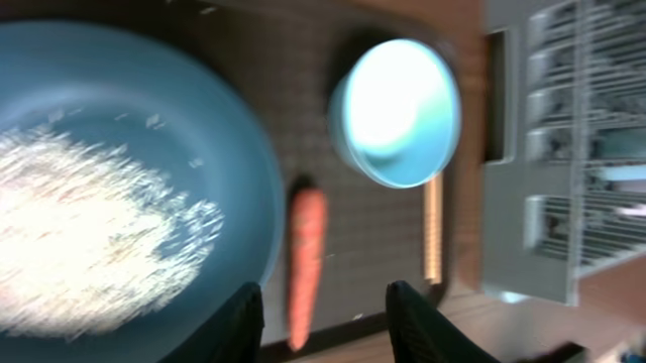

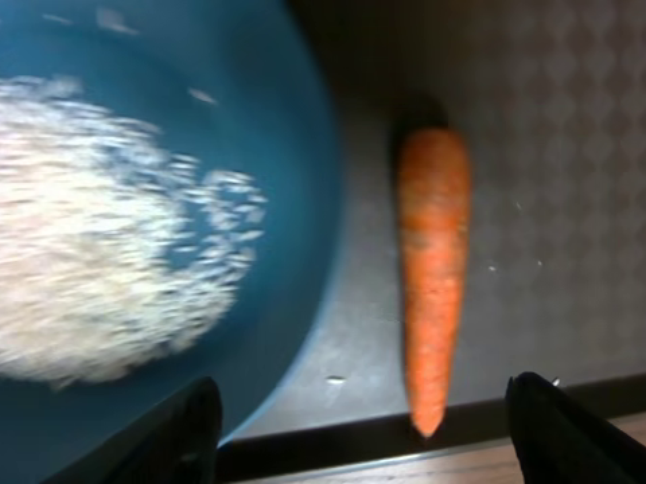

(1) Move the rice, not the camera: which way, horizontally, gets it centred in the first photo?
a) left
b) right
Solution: b)
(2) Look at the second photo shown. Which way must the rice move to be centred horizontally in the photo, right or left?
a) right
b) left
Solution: a)
